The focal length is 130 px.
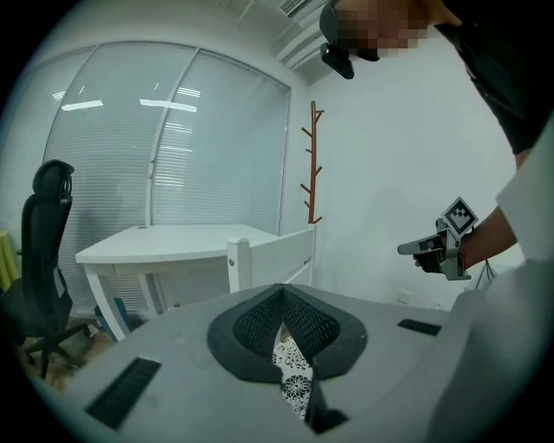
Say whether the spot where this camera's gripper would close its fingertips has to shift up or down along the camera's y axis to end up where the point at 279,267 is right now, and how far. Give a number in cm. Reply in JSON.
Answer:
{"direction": "down", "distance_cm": 4.8}

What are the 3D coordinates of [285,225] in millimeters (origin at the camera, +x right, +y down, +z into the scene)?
(67, 48, 1352)

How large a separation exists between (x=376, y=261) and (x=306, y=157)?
1227 mm

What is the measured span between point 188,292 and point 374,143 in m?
1.895

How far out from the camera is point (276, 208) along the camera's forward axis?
1.263 meters

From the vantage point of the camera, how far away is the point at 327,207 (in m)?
1.174

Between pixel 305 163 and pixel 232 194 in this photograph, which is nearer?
pixel 232 194

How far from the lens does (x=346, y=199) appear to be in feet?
3.376

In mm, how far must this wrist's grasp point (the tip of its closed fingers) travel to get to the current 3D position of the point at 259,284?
132

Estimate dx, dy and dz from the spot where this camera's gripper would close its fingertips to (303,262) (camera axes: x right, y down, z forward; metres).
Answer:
(0.068, 0.076, 0.279)

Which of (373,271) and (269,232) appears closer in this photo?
(373,271)

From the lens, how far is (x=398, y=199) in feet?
2.331

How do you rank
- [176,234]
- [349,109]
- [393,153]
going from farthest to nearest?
[349,109] → [393,153] → [176,234]

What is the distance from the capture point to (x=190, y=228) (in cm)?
68.4

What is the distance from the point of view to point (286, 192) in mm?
1312

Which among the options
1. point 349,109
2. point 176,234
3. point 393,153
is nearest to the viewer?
point 176,234

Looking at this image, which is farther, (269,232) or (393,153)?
(269,232)

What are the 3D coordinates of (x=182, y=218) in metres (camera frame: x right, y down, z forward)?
(-0.663, -0.016, 0.778)

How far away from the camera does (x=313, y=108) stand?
0.741 m

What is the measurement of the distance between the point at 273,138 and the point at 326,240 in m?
1.103

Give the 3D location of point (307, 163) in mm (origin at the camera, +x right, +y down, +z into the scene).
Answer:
(317, -636, 1348)

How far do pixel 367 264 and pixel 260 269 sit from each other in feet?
3.322

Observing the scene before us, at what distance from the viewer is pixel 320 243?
122.6cm

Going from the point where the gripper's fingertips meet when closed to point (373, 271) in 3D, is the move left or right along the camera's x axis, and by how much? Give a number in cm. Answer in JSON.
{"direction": "right", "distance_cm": 72.0}

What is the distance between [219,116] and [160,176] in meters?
0.628

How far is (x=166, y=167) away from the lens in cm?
66.8

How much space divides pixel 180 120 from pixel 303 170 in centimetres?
122.9
